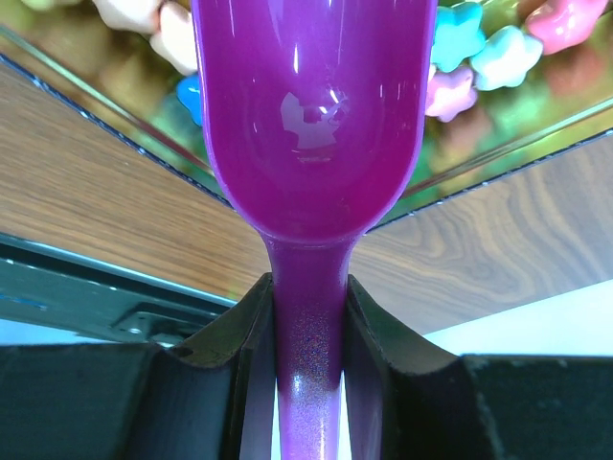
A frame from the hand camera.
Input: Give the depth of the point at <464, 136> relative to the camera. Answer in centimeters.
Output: Maybe 15 centimeters.
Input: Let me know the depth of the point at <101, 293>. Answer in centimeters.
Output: Somewhere near 32 centimeters.
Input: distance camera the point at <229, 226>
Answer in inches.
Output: It's about 10 inches away.
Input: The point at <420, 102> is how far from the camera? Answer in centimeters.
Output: About 10 centimeters from the camera.
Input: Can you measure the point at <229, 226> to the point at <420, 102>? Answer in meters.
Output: About 0.17 meters, straight-line.
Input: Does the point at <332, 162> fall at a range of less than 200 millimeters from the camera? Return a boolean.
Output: True
